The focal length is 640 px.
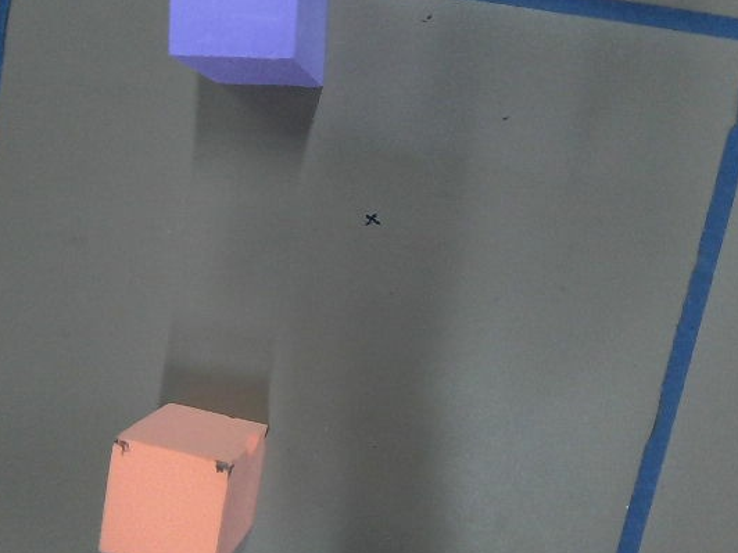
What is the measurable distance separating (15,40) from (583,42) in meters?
0.313

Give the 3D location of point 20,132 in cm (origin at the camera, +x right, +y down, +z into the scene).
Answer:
(-20.3, -8.4, 36.5)

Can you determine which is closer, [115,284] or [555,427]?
[555,427]

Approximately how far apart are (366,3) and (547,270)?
0.549 ft

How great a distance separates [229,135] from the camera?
0.348m

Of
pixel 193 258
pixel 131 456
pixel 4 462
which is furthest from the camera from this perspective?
pixel 4 462

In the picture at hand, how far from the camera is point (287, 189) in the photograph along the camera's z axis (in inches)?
13.64

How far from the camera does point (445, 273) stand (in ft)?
1.112

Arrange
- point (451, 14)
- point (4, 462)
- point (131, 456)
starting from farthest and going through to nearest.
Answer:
point (4, 462) > point (451, 14) > point (131, 456)

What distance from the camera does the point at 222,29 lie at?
284 mm

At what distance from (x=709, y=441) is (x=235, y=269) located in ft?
0.858

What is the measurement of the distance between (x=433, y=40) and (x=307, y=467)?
23.9 cm

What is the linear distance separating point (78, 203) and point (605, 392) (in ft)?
1.008

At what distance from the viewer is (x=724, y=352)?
32.4cm

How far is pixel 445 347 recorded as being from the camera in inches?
13.46

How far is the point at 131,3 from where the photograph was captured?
35.0 centimetres

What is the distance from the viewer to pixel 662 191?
32.2 cm

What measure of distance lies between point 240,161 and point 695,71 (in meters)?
0.234

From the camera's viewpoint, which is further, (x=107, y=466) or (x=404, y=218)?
(x=107, y=466)

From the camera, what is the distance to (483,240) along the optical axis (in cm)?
33.5

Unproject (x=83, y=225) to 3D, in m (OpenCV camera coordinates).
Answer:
(-0.164, -0.030, 0.364)

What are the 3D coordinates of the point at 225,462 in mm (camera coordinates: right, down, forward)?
(-68, 88, 302)

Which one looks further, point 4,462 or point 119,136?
point 4,462
